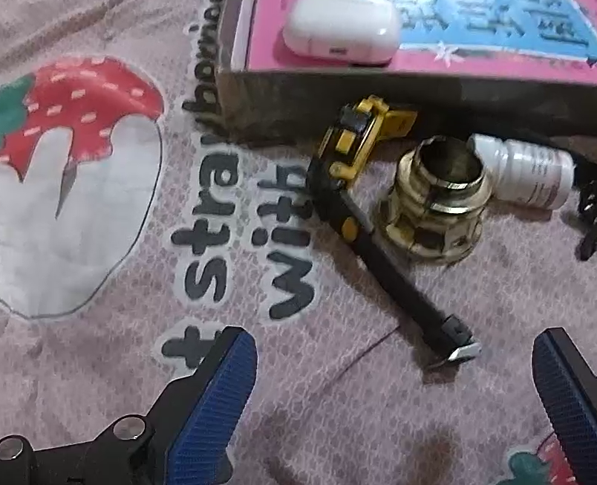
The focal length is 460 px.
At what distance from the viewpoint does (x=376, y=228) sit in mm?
180

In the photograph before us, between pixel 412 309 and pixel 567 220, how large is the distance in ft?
0.288

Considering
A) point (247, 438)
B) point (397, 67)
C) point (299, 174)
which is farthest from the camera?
point (397, 67)

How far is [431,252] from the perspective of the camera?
17.0cm

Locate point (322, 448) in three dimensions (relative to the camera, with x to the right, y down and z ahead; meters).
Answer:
(0.005, 0.069, 0.143)

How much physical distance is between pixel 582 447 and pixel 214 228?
0.140 metres

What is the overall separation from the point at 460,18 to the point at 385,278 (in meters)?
0.178

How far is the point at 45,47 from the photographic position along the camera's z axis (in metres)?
0.237

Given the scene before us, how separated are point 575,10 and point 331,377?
0.299 m

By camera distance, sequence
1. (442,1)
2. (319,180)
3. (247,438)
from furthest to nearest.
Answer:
(442,1) > (319,180) > (247,438)

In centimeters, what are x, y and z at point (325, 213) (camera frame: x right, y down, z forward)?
(1.0, -1.1, 17.4)

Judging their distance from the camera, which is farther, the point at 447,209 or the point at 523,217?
the point at 523,217

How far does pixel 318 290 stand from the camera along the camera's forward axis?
16.3 centimetres

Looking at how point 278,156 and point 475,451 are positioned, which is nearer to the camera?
point 475,451

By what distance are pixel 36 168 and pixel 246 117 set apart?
0.103 metres

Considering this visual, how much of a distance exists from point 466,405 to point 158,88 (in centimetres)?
19.4

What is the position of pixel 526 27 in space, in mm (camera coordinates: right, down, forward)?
(136, -134, 236)

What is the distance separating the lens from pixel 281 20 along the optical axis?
0.772 ft

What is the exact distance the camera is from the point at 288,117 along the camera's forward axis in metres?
0.189

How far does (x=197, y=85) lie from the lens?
0.703 feet

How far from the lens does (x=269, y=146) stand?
0.195 meters

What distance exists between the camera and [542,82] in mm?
167

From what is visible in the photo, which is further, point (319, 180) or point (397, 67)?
point (397, 67)
